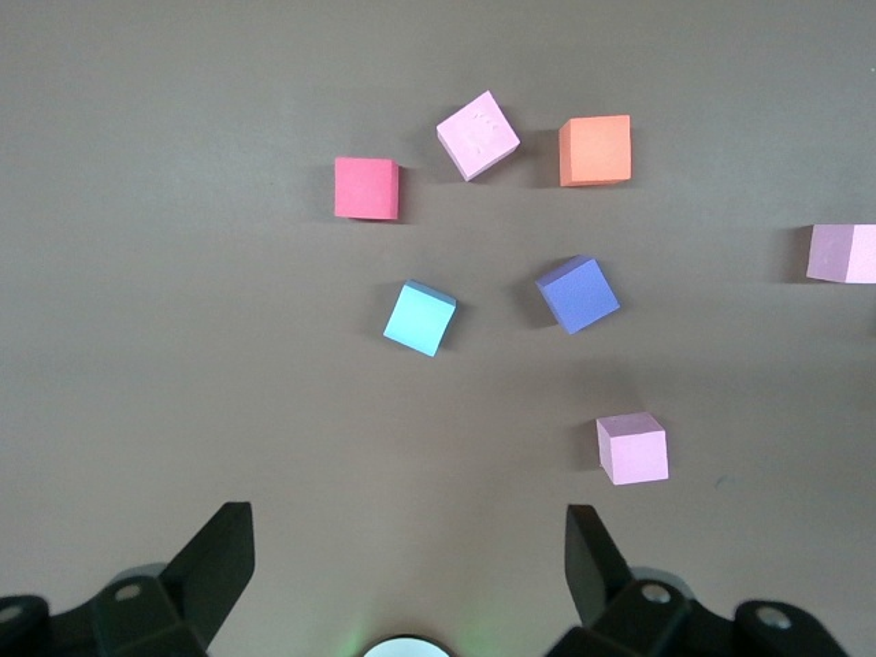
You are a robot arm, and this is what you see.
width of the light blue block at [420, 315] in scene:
59 millimeters.
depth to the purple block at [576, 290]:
560 millimeters.
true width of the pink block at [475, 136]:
65 millimeters.
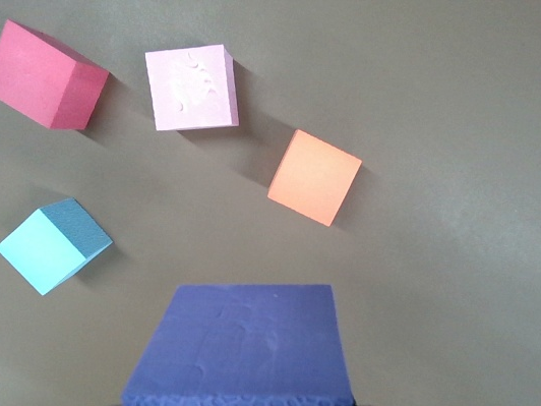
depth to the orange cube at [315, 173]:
329 millimeters.
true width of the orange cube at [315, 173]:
61 millimeters.
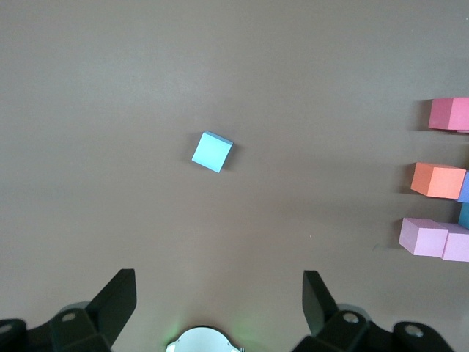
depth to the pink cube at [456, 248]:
577 millimeters.
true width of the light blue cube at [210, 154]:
59 millimeters.
